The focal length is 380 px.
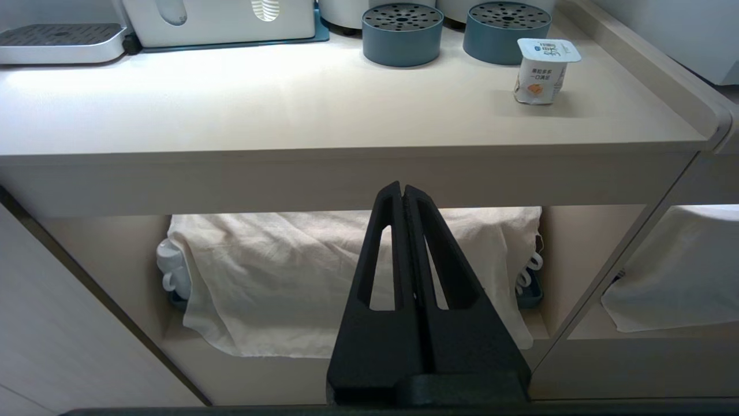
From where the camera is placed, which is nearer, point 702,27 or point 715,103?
point 715,103

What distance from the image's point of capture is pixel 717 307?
0.80 meters

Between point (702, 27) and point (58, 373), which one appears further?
point (58, 373)

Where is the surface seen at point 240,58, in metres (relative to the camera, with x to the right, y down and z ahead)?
(-0.200, -0.236, 0.574)

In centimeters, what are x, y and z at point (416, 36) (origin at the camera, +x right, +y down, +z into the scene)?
(6.4, -24.3, 52.1)

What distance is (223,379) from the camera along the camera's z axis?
0.90 metres

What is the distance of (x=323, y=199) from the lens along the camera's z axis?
1.499 ft

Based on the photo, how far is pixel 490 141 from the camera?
0.41 meters

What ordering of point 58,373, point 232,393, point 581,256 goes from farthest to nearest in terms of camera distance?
point 232,393 → point 58,373 → point 581,256

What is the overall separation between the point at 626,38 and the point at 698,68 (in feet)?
0.34

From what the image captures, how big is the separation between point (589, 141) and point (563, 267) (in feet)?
1.24

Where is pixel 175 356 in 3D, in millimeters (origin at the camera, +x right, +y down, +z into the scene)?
(-423, 315, 810)

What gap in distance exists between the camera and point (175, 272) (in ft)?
2.41

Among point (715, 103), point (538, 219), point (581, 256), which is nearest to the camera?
point (715, 103)

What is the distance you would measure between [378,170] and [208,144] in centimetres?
18.9

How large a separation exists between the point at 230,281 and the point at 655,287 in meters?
0.87

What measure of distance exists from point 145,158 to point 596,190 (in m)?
0.53

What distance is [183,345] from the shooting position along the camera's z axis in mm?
786

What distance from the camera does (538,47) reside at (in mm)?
434

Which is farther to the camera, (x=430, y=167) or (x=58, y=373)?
(x=58, y=373)

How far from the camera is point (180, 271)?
2.413 ft

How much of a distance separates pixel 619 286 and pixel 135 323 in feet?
3.21

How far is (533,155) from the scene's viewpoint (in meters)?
0.41
